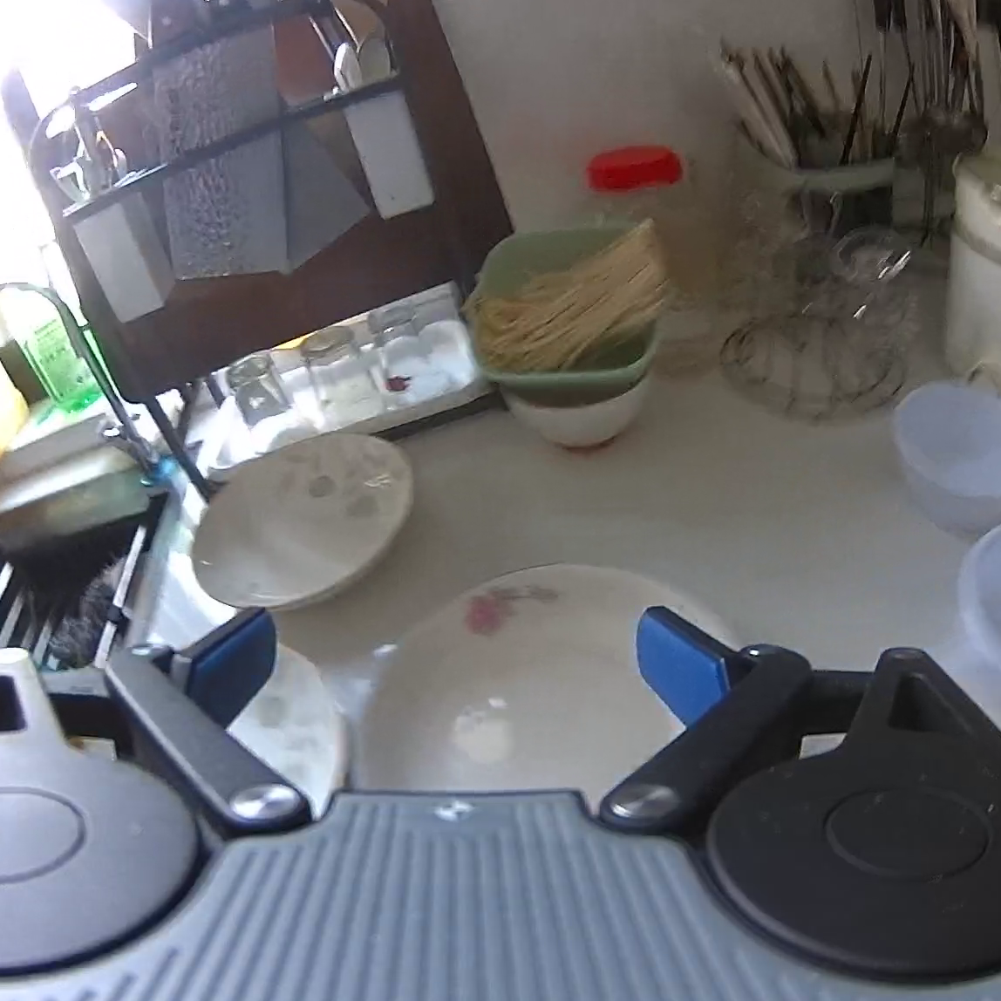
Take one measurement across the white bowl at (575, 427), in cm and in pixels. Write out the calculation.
Actual size ≈ 8.8 cm
Edges: (520, 421), (640, 409)
Size in the image = √((640 − 520)² + (421 − 409)²) = 121 px
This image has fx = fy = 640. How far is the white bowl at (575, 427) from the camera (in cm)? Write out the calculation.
Distance from the camera = focal length × actual size / size in the image = 640 × 8.8 / 121 = 46.5 cm
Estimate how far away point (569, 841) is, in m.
0.049
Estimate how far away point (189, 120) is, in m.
0.386
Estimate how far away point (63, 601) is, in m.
0.632
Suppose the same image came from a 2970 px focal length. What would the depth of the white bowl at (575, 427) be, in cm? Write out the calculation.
Distance from the camera = focal length × actual size / size in the image = 2970 × 8.8 / 121 = 216.0 cm
